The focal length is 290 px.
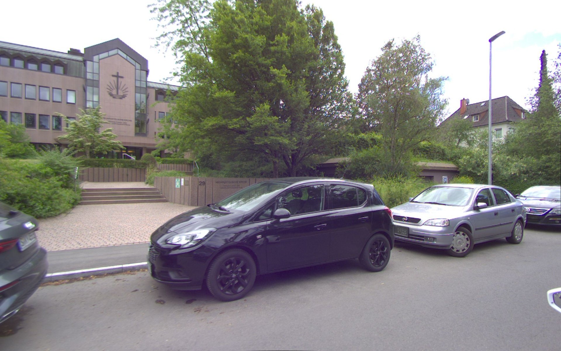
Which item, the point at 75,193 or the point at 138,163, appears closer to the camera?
the point at 75,193

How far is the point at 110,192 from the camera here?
43.3 feet

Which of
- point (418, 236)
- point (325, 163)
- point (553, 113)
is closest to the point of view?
point (418, 236)

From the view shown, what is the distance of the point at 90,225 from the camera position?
7.03 m

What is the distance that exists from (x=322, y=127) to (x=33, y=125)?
40560 millimetres

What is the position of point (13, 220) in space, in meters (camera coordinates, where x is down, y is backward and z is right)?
(0.39, -2.73, -2.55)

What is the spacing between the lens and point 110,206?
10.8 meters

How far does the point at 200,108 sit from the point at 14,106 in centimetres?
3770

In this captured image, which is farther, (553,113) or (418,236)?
(553,113)

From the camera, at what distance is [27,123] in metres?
37.5

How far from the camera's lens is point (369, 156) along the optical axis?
64.1 ft

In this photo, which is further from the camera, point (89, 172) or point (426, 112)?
point (89, 172)

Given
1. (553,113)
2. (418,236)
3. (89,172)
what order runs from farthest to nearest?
(553,113)
(89,172)
(418,236)

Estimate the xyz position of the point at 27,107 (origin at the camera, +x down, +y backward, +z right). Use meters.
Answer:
(-8.71, -37.36, -33.17)

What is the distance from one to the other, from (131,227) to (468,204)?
772cm

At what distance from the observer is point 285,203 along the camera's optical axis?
5.21 m

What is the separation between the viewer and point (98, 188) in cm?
1325

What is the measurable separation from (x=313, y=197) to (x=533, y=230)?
8.21 meters

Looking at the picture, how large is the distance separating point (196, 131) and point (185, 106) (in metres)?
1.65

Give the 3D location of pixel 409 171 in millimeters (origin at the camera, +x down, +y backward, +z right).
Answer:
(-401, -19050, 8413)

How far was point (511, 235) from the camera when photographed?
710cm

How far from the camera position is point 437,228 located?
558cm

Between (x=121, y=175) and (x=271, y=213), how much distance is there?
19390 mm
